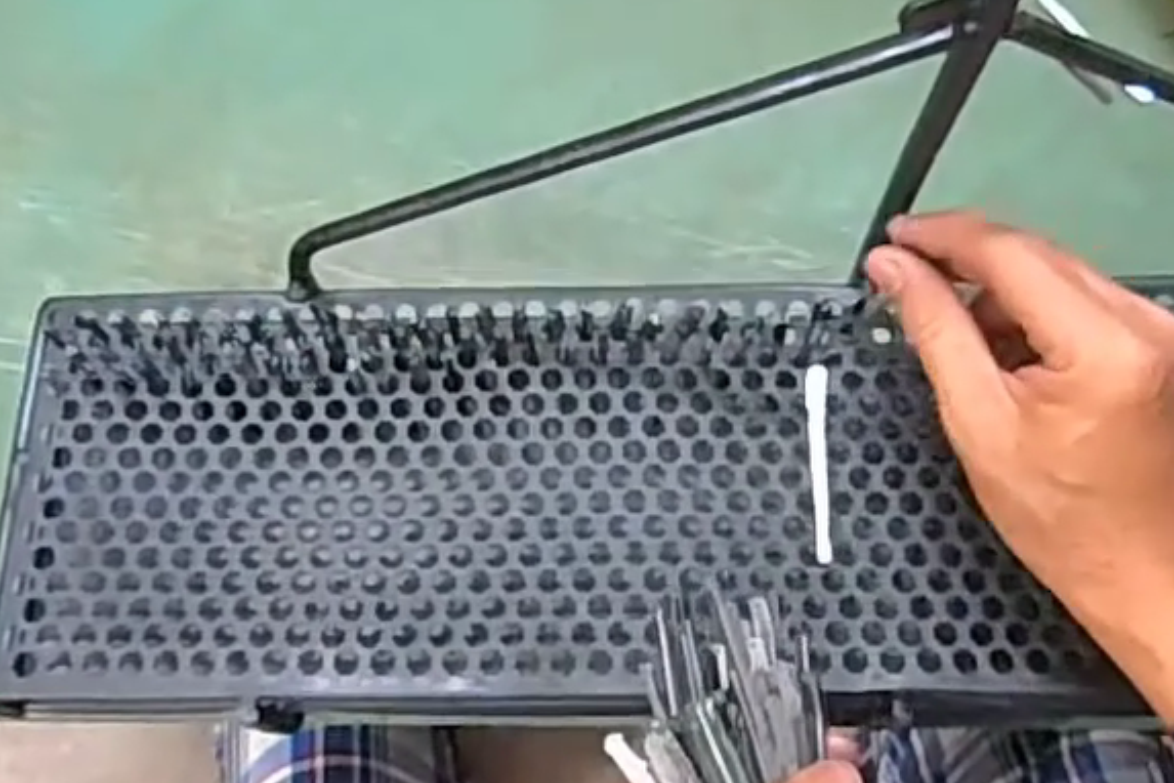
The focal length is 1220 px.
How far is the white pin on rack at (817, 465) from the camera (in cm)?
41.8
